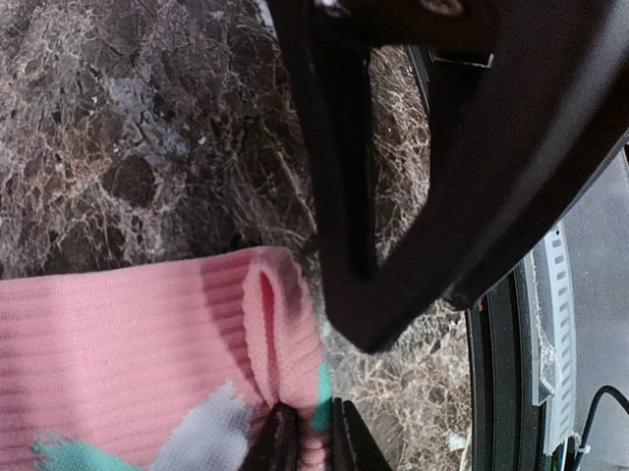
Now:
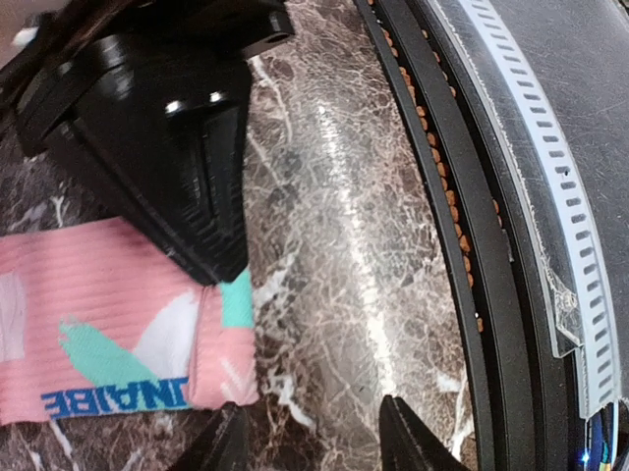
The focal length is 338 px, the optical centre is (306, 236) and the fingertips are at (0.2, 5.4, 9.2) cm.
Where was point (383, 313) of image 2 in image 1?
[413, 383]
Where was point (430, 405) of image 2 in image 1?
[442, 464]
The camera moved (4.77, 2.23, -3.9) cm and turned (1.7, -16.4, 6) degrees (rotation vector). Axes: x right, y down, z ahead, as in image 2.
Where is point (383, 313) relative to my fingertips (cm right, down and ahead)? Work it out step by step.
Match in image 1: (413, 383)
Lens distortion: significant, but it mostly cancels in the depth
Corrected for the turn = (413, 383) rotated by (-1.7, 16.4, -6) degrees = (556, 400)
Disparity in x = 556 − 383 = 173 px
Pixels from centre = 556 − 306 = 250 px
Depth = (focal length × move right − pixels from centre × move ahead) ÷ disparity = (338 × 4.77 − 250 × (-3.9)) ÷ 173 = (1612.26 − (-975)) ÷ 173 = 2587.26 ÷ 173 = 15.0 cm
Right of the camera ≈ 3.5 cm
Down from the camera ≈ 3.5 cm
From the fingertips = (right, down, depth) − fingertips = (3.5, 3.5, 15.0) − (0.2, 5.4, 9.2) = (3.3, -1.9, 5.8) cm
Is that point where the fingertips would close? no
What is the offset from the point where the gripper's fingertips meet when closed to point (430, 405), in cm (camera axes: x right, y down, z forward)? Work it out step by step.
Match in image 1: (442, 464)
Lens distortion: too large to triangulate
Depth by eye ≈ 13.4 cm
Right of the camera ≈ 5.7 cm
Down from the camera ≈ 7.7 cm
From the fingertips = (right, down, depth) − fingertips = (5.7, 7.7, 13.4) − (0.2, 5.4, 9.2) = (5.5, 2.3, 4.2) cm
Is that point where the fingertips would close? no
